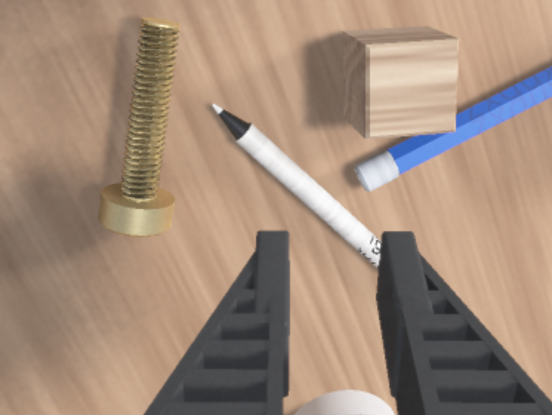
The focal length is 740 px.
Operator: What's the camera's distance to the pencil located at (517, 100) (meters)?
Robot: 0.244
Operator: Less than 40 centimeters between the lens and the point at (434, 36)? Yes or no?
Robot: Yes.
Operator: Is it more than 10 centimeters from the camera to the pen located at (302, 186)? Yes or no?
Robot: Yes.
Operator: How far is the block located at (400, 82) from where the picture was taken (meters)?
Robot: 0.215
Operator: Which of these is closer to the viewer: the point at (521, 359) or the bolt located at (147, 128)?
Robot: bolt located at (147, 128)
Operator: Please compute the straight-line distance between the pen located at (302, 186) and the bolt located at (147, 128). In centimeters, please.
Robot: 5.5
